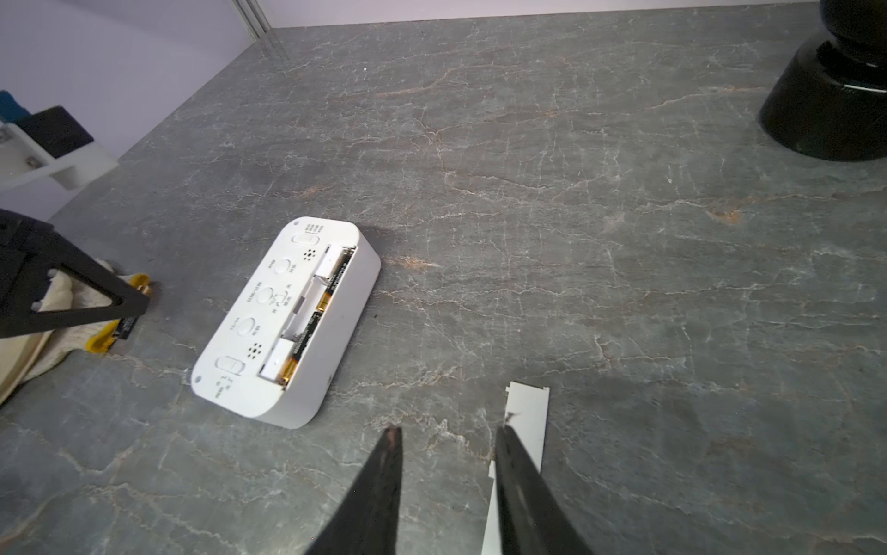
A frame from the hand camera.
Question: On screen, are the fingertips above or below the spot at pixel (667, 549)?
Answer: In the image, the fingertips are above the spot at pixel (667, 549).

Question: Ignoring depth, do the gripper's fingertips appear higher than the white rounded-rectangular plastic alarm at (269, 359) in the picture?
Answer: No.

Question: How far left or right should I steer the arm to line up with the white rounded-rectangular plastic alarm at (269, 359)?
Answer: Compared with the fingertips, the white rounded-rectangular plastic alarm sits off to the side by 113 mm left.

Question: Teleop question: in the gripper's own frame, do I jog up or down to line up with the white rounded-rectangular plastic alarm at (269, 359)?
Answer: To aim directly at the white rounded-rectangular plastic alarm at (269, 359), the end effector must shift, in its own frame, down.

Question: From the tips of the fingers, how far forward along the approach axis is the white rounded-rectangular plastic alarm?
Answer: The forward distance from the fingertips along the tool axis to the white rounded-rectangular plastic alarm is 89 mm.

